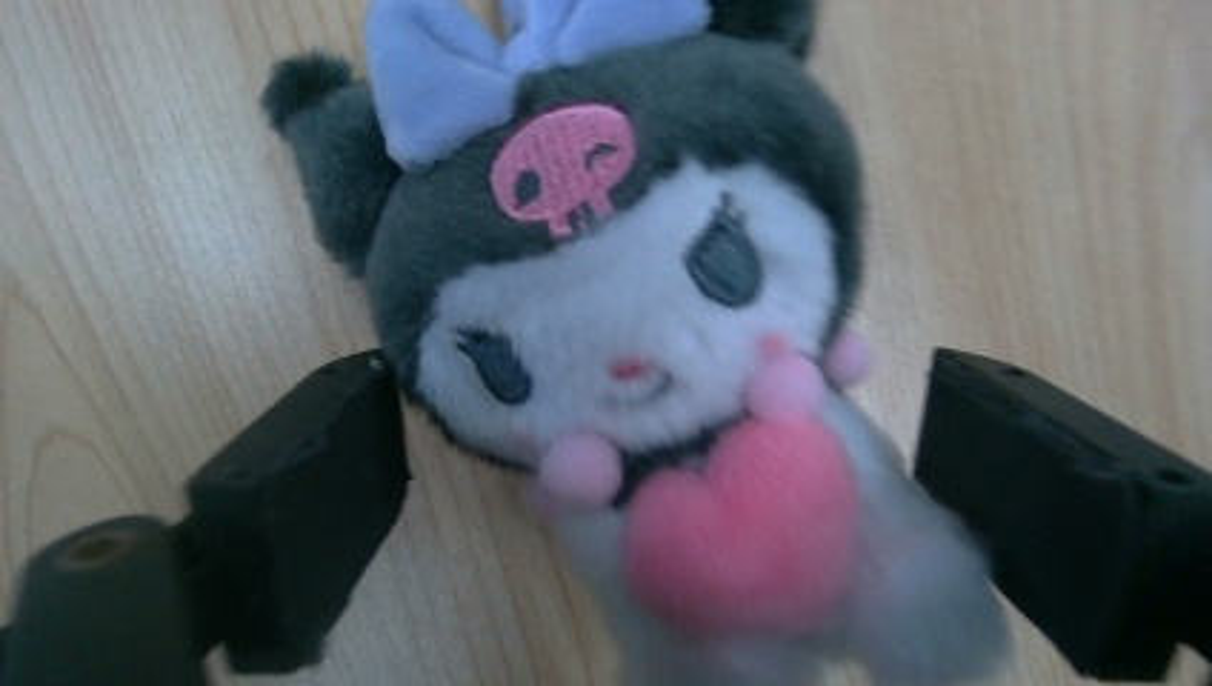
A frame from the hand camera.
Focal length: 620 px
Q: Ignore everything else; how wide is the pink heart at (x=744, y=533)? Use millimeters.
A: 24 millimeters
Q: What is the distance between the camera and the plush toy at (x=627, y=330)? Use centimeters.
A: 6.9 centimeters
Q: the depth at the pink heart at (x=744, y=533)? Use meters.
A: 0.064 meters
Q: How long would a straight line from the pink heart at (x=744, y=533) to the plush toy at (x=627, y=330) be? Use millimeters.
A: 25 millimeters
